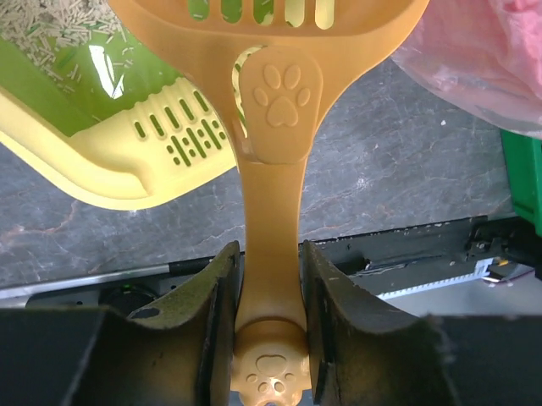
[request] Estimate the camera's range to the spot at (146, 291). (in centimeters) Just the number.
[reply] 37.2
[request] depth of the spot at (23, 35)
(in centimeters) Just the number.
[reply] 25.7
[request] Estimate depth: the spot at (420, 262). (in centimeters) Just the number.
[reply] 52.1
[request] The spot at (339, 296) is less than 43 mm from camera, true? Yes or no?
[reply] No.
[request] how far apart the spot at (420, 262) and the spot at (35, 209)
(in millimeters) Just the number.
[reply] 510
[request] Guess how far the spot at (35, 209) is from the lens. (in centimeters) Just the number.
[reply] 31.8
